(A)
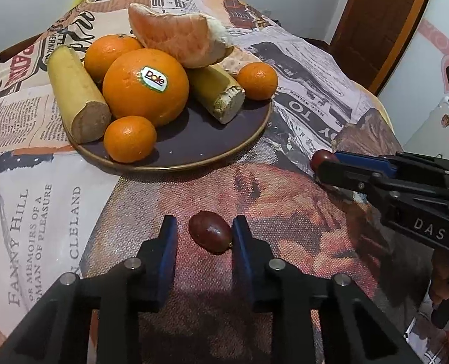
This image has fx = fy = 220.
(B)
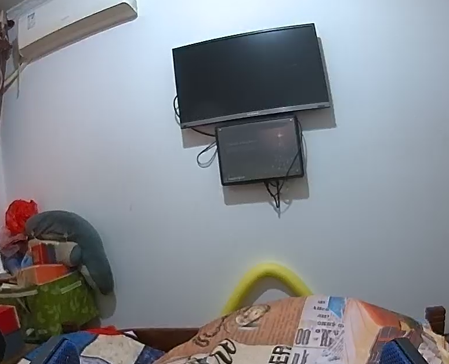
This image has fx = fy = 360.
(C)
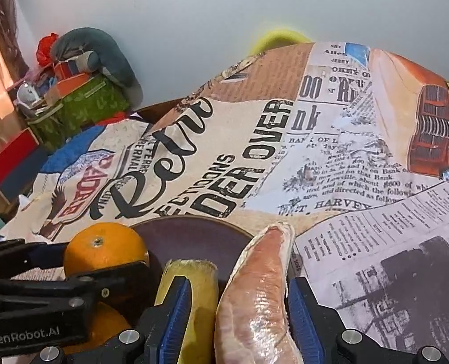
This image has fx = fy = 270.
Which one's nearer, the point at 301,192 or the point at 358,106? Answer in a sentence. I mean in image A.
The closer one is the point at 301,192.
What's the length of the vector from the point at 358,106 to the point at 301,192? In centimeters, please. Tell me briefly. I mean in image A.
roughly 22.7 centimeters
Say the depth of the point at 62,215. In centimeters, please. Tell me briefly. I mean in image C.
Roughly 30.1 centimeters.
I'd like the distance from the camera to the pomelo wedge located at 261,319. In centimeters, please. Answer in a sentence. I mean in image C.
Its depth is about 12.0 centimeters.
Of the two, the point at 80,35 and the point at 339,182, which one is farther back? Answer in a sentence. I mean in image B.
My answer is the point at 80,35.
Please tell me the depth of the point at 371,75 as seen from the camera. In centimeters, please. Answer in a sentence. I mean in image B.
I'd estimate 161.7 centimeters.
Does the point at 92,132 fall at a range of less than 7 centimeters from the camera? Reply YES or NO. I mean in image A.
NO.
